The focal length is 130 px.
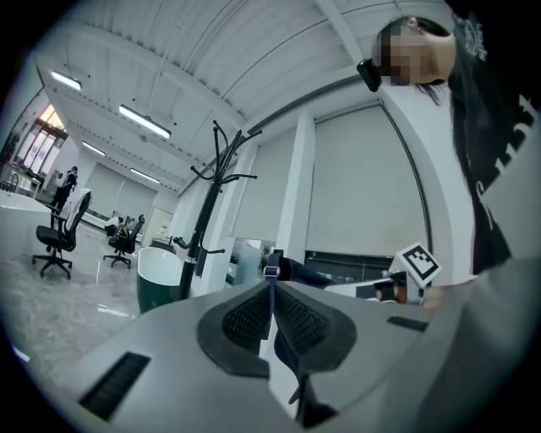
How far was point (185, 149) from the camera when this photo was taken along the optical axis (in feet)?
8.456

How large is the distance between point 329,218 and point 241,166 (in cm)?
133.8

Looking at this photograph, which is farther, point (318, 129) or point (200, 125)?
point (200, 125)

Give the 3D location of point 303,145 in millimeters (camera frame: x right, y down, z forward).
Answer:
(266, -592, 974)

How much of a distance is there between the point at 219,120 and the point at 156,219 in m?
3.999

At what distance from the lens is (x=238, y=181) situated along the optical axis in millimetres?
1583

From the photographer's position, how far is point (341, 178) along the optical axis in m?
0.884

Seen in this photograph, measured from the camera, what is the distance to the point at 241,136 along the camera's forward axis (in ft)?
6.308

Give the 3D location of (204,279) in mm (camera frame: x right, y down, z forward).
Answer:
(-748, 705, 1246)

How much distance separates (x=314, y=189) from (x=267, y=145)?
1.122 metres

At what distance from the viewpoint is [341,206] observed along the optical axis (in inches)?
32.38

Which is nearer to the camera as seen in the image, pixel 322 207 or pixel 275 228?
pixel 322 207

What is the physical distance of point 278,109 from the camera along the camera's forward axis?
1356 mm

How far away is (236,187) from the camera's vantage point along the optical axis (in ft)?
5.078

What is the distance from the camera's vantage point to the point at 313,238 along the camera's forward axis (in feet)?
2.863

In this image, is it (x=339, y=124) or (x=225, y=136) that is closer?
(x=225, y=136)

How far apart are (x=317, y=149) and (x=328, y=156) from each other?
17.6cm
